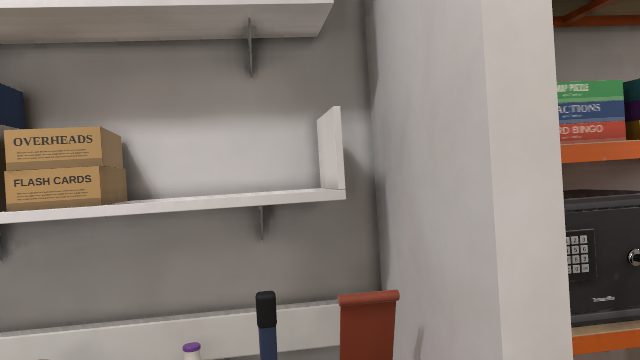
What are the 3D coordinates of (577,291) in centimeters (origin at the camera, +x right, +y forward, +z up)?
(59.6, 119.5, -25.8)

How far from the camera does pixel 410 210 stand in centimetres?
122.8

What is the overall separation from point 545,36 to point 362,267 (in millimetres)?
896

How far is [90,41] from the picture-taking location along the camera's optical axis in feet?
4.67

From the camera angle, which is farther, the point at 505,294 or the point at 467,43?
the point at 467,43

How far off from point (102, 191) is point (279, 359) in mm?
703

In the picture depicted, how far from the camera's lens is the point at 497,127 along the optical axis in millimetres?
815

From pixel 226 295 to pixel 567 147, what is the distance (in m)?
0.97

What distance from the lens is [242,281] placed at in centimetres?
148.9

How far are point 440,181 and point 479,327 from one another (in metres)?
0.29

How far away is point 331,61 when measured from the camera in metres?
1.53

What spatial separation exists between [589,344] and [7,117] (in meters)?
1.48

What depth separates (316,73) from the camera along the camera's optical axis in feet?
4.99

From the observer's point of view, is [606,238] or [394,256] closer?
[606,238]

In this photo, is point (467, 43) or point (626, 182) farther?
point (626, 182)

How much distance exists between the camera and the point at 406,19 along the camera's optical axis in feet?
3.83

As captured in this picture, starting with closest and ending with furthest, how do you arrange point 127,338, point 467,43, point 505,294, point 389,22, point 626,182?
point 505,294 → point 467,43 → point 389,22 → point 127,338 → point 626,182

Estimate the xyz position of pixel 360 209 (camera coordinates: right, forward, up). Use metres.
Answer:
(0.121, 1.539, -0.088)

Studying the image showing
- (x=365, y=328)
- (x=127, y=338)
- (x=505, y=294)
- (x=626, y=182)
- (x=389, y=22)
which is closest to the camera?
(x=505, y=294)

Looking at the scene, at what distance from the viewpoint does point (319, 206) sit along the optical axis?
59.90 inches

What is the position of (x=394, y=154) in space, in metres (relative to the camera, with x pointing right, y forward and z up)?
(0.192, 1.329, 0.066)

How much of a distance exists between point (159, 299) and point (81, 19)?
0.76m

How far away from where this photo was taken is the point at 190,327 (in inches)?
55.47
